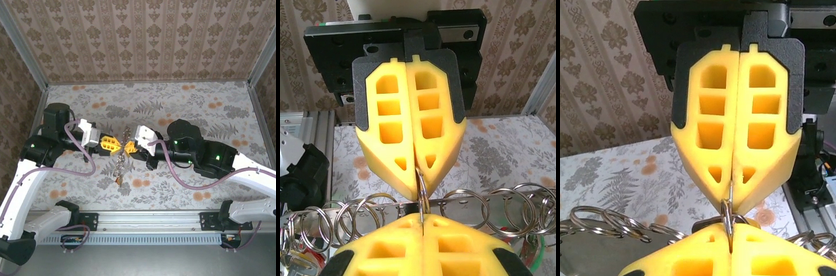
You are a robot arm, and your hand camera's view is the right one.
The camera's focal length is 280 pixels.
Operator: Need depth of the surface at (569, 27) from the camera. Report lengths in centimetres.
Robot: Roughly 72.1 centimetres from the viewpoint.
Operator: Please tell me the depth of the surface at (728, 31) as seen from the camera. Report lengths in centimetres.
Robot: I'd estimate 11.6 centimetres.
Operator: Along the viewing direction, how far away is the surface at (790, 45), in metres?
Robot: Its depth is about 0.107 metres.
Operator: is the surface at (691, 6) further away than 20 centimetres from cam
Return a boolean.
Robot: False
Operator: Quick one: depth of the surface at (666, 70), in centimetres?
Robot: That's 15.8 centimetres.
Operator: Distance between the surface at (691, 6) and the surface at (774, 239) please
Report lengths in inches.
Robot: About 4.0 inches apart.
